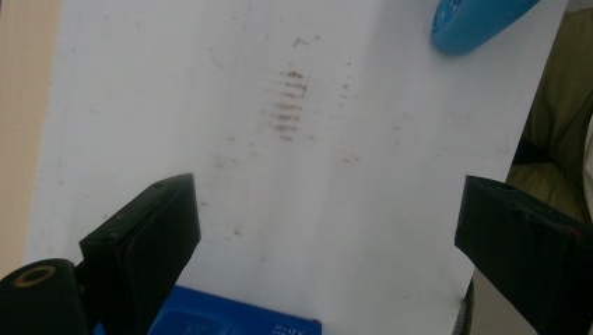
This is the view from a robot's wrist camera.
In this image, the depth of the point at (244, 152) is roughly 32.6 centimeters.
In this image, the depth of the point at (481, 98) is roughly 30.4 centimeters.
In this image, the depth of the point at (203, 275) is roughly 34.4 centimeters.
